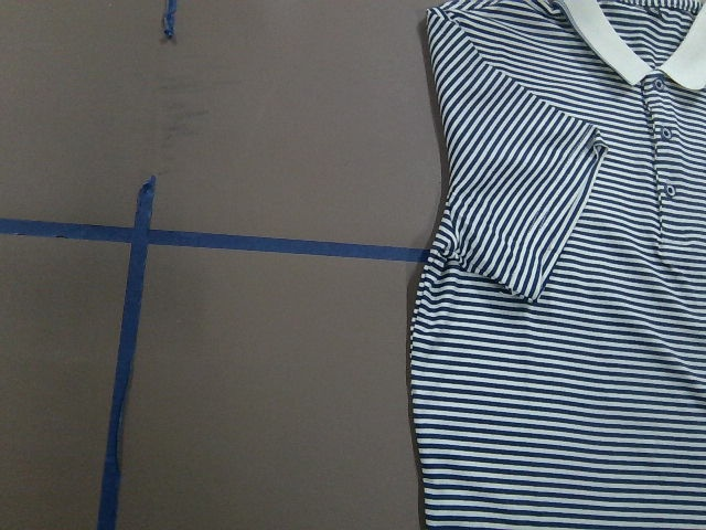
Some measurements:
Is the surface at (237, 51) more than 900 mm from where the picture was taken? Reply YES or NO. Answer: NO.
Is the surface at (18, 498) at a shallower depth than the surface at (599, 241)? Reply YES or NO. Answer: YES.
Give the depth of the surface at (670, 244) relative to the camera. [mm] Answer: 407
Find the distance between the surface at (648, 255) and the camera. [mm] Answer: 402
How far is the surface at (268, 326) from where the picture was taken in mm? Answer: 337
